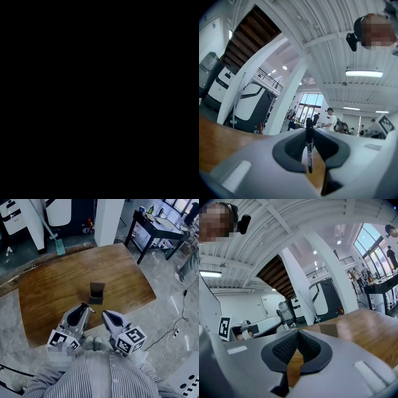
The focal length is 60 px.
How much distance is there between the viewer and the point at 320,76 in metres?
2.20

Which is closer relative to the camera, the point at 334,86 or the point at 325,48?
the point at 325,48

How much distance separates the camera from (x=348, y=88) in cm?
195.6

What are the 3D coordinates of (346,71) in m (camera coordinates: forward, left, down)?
(1.230, -1.327, -0.817)

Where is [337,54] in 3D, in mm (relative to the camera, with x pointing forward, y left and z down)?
(1182, -1035, -1283)

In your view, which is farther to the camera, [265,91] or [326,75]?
[326,75]

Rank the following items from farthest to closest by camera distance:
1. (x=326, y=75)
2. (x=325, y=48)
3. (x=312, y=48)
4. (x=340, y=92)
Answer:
(x=340, y=92) > (x=326, y=75) > (x=312, y=48) > (x=325, y=48)

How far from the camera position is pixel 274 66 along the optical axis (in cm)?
592.3

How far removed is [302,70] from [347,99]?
339.2cm

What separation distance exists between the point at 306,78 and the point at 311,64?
4481 millimetres

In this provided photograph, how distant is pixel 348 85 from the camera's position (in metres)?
1.87

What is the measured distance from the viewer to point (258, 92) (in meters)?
1.12

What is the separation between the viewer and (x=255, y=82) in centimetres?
110.6

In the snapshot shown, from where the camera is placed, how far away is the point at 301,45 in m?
1.23

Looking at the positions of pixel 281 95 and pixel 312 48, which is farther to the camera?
pixel 312 48

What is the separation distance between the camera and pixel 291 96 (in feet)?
3.91

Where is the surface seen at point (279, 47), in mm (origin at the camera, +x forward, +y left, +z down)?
(3925, 1715, -4271)

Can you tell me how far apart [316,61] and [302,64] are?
714 millimetres

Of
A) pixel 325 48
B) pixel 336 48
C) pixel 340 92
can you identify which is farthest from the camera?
pixel 340 92

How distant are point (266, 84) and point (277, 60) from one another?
106.85 inches

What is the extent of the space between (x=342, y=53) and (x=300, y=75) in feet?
4.06

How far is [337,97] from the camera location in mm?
3252

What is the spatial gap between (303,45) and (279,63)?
17.735 feet
